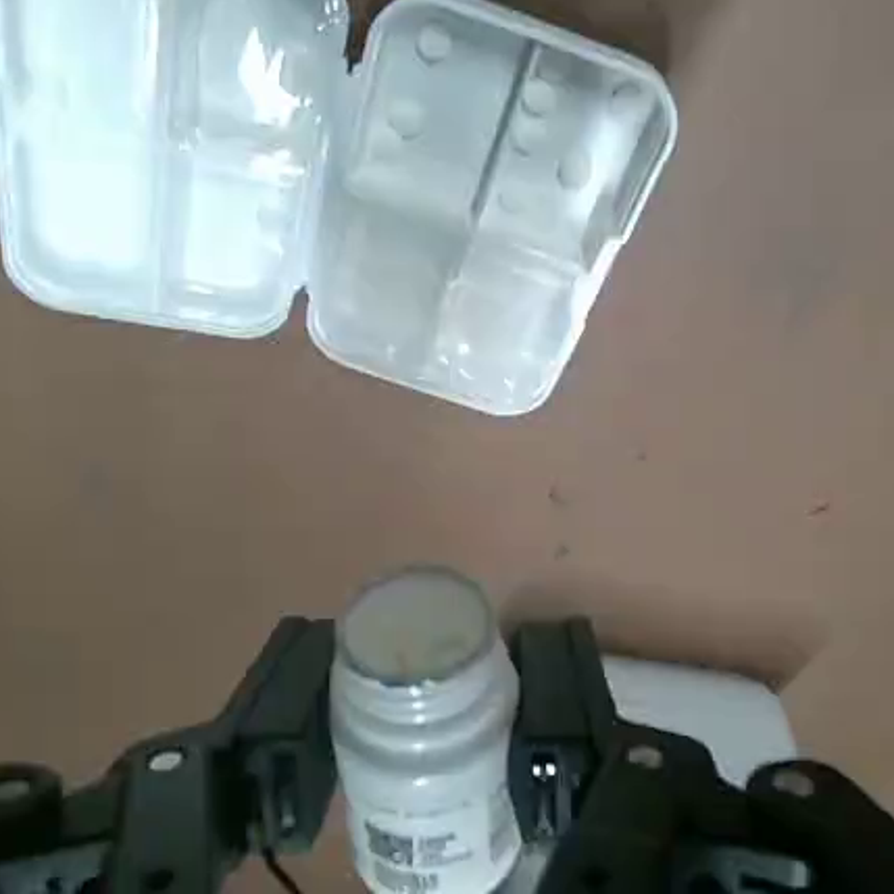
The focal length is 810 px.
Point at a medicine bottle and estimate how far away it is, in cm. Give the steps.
Location: (419, 780)
Edge pixels: (332, 732), (511, 729)
Span in pixels = √((511 - 332)² + (732 - 729)²) = 179 px
Physical span ≈ 2.6 cm
Distance from the camera = focal length · physical span / span in pixels = 810 · 2.6 / 179 = 11.8 cm
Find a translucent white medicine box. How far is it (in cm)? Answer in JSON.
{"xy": [313, 184], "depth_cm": 20.6}
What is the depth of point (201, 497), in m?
0.312
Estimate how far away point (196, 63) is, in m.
0.185
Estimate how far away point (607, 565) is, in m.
0.339
